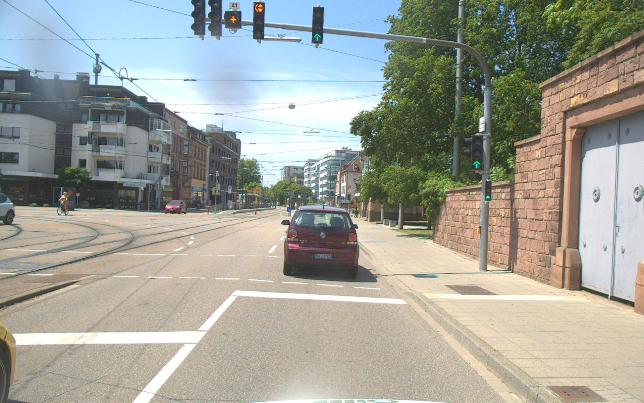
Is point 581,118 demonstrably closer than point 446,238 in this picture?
Yes

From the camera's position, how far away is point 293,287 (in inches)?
387

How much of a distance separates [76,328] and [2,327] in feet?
9.66

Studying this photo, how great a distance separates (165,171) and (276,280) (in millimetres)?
72347

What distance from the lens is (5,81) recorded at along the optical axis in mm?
65504

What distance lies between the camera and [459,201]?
18161mm

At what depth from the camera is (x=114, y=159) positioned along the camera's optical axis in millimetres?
68736

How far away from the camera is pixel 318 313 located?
25.4 feet

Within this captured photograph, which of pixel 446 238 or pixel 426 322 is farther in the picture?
pixel 446 238

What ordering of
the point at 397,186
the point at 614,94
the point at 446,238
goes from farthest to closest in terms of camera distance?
the point at 397,186 > the point at 446,238 > the point at 614,94

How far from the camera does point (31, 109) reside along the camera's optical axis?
206 ft

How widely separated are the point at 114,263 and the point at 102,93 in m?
65.4

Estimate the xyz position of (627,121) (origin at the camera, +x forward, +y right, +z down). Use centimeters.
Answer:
(878, 487, -119)

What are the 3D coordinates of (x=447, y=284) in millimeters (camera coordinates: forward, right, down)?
(10530, 2344, 1600)

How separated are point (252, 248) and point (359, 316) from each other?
430 inches

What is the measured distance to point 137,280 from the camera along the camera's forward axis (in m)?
10.4

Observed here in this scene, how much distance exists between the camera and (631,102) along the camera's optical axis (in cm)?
831

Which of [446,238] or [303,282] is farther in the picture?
[446,238]

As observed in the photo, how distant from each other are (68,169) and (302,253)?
6092 cm

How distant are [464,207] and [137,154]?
197ft

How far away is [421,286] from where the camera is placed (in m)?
10.5

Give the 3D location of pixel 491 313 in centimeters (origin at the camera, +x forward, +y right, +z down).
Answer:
(746, 226, 151)

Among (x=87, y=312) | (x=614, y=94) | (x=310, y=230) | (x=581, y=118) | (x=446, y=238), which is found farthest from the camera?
(x=446, y=238)
